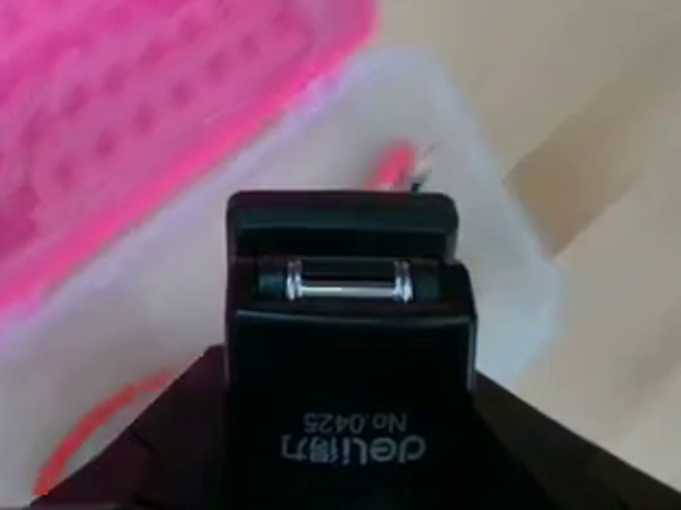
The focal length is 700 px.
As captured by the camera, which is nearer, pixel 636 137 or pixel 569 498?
pixel 569 498

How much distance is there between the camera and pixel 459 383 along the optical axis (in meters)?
0.081

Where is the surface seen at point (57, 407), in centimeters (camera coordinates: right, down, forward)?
(-10.0, 5.4, 23.7)

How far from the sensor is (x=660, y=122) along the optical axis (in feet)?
1.225

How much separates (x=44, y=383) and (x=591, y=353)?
25.1 cm

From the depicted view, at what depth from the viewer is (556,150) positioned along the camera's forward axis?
341 millimetres

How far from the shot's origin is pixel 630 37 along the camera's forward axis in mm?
365

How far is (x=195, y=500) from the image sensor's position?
6.2 centimetres

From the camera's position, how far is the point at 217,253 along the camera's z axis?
0.262 meters

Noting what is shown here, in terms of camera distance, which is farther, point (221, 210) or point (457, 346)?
point (221, 210)

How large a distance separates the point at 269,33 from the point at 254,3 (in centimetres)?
1.3

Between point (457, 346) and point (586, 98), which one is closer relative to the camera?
point (457, 346)

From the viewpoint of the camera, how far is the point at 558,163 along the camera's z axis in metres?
0.341

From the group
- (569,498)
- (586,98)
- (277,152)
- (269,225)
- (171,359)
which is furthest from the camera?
(586,98)

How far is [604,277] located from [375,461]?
30.1 centimetres

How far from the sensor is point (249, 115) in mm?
269

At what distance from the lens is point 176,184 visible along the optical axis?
255 millimetres

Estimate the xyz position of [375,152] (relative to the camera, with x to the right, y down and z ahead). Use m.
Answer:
(0.014, -0.043, 0.294)

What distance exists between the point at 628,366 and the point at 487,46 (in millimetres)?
171

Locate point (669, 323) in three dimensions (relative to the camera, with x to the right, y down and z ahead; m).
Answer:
(0.167, 0.035, 0.373)

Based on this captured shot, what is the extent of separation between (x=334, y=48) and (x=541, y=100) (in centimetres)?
11.0

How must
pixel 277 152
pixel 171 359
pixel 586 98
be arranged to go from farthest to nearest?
1. pixel 586 98
2. pixel 277 152
3. pixel 171 359
